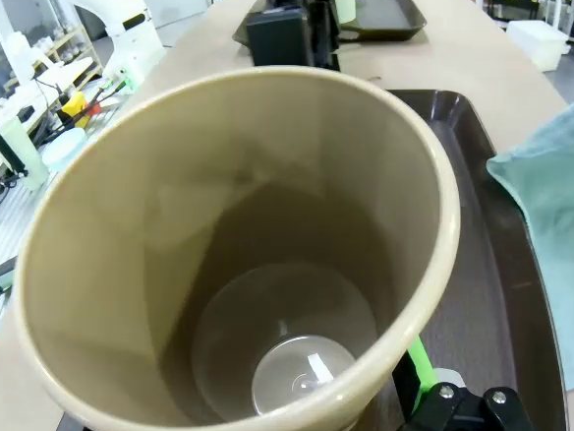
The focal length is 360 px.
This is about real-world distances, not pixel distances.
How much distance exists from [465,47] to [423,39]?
0.063 meters

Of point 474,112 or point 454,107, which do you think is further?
point 454,107

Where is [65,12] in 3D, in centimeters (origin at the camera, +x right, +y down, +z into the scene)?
(-226.6, -212.0, 272.6)

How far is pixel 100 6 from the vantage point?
2.068 ft

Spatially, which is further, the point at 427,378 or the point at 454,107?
the point at 454,107

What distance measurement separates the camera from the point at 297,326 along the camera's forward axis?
0.548 ft

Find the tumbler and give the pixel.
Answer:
[236,232]

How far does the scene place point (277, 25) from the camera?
0.517 ft

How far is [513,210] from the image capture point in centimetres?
20.6

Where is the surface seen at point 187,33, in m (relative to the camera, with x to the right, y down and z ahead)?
(-0.203, -0.372, 0.644)

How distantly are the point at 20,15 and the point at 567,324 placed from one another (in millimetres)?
3986

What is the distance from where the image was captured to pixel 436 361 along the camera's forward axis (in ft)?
0.577

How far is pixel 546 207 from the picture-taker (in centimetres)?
22.0

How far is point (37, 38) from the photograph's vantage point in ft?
8.364

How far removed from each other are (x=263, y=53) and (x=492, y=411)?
17.6 cm

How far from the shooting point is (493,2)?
6.900 ft

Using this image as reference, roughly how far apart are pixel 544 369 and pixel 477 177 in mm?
158

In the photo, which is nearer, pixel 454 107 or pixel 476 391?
pixel 476 391
